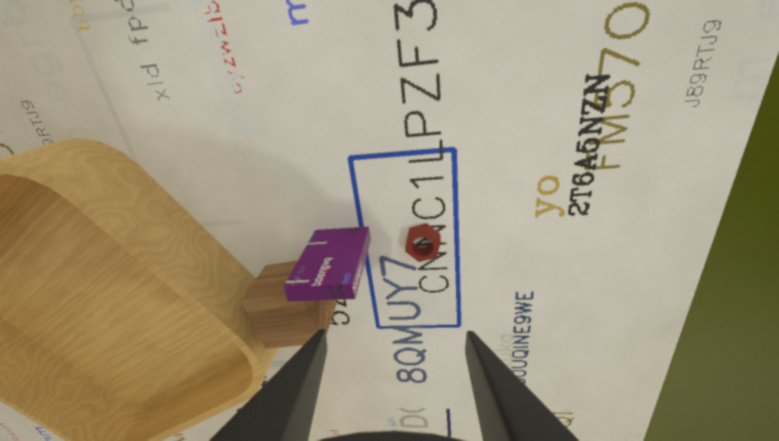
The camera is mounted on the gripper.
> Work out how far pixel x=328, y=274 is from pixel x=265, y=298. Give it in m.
0.051
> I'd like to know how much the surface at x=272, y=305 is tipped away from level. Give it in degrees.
0
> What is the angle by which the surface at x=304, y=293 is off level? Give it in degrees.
0
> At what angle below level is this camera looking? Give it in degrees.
62
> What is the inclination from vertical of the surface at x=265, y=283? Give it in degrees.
0
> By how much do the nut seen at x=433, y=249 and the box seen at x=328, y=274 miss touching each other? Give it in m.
0.021
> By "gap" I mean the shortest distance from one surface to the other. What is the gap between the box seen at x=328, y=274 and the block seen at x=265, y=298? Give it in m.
0.011
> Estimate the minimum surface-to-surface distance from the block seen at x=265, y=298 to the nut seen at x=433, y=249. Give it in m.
0.056
